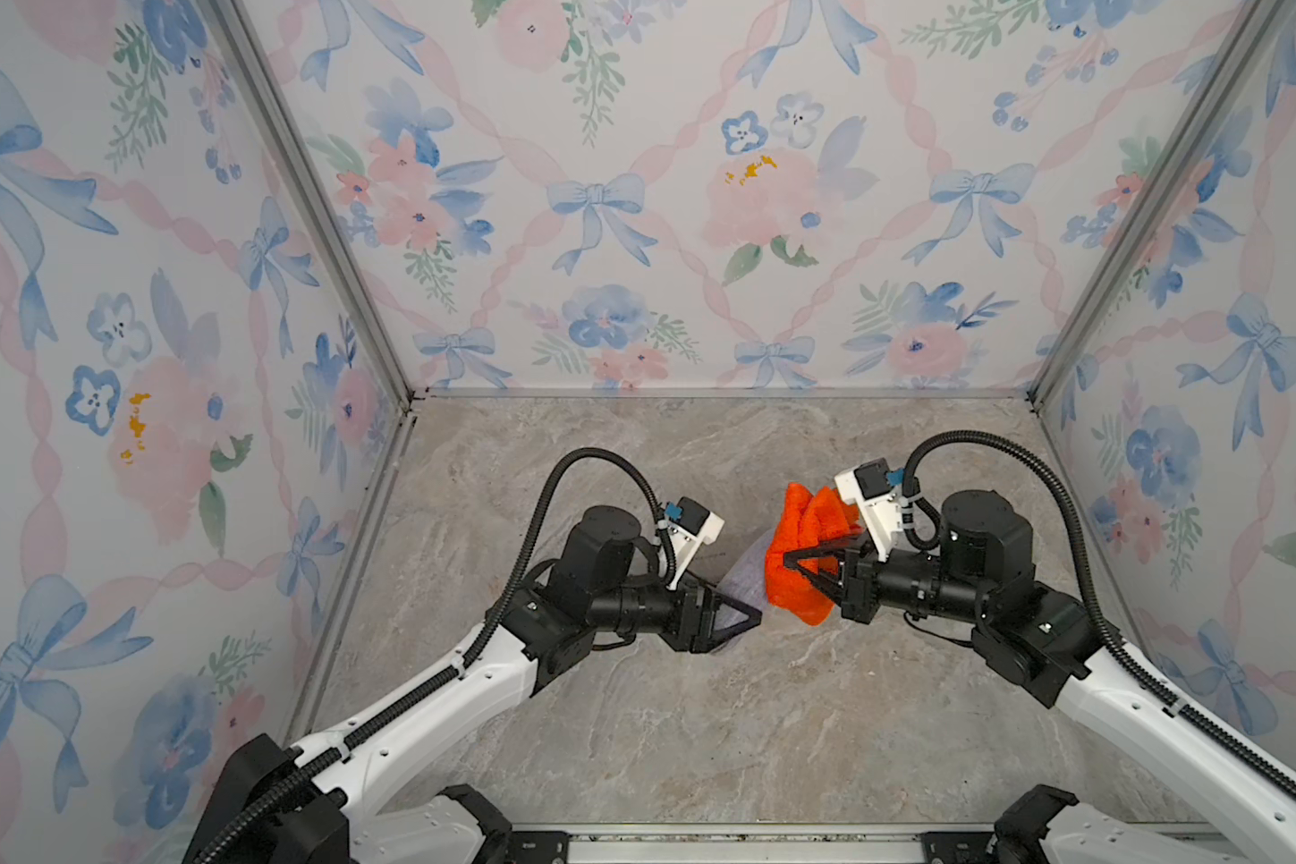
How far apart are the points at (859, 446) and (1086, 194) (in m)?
0.497
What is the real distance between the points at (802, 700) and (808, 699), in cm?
0.7
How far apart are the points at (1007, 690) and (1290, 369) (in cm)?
50.3
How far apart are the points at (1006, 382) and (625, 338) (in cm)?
72.7
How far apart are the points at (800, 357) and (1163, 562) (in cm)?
63.8
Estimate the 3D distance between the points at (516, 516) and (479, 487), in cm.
8.9
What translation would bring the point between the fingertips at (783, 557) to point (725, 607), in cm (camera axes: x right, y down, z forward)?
-5.7, 6.5, 5.9
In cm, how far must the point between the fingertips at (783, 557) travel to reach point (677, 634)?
13.8
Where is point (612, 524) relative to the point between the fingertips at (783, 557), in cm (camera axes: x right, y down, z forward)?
-17.2, -4.2, -7.5
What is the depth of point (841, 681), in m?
0.902
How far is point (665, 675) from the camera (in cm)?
90.5
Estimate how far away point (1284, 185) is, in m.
0.791
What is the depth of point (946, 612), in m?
0.609
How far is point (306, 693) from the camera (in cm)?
93.7
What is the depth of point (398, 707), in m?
0.471
